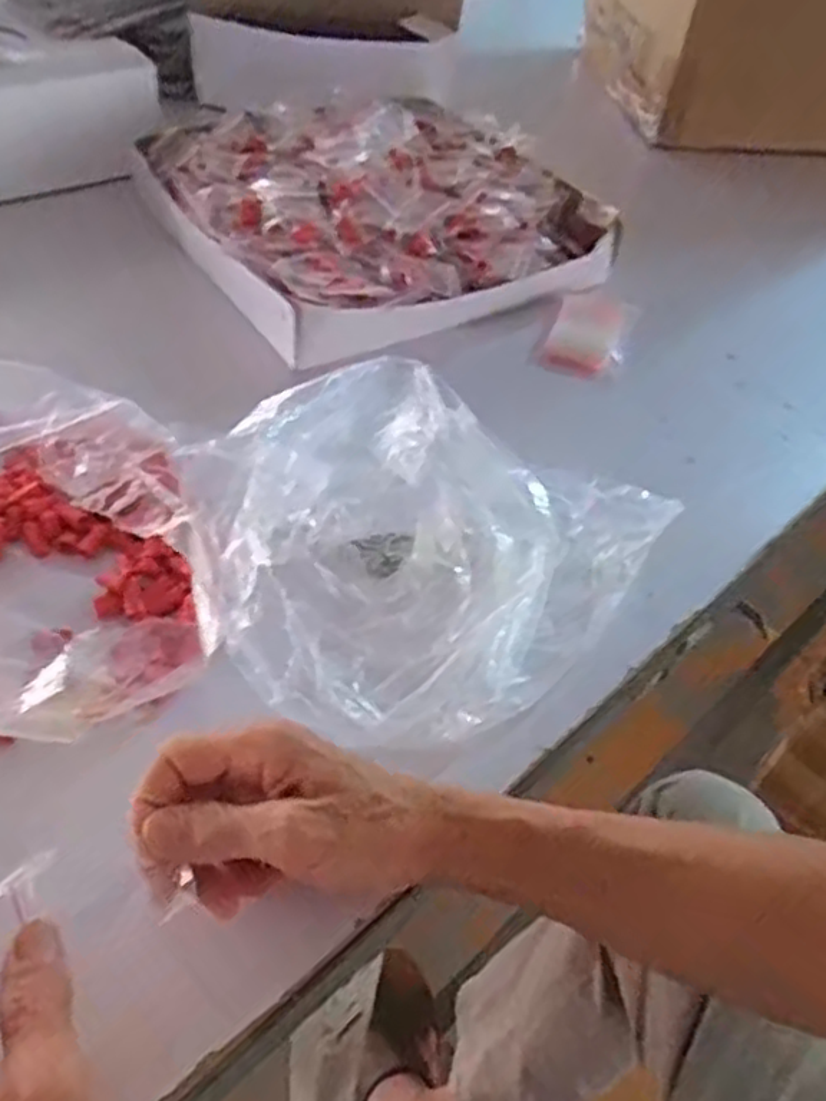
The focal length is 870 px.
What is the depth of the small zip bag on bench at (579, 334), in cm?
75.9
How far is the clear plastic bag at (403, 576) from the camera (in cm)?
51.0
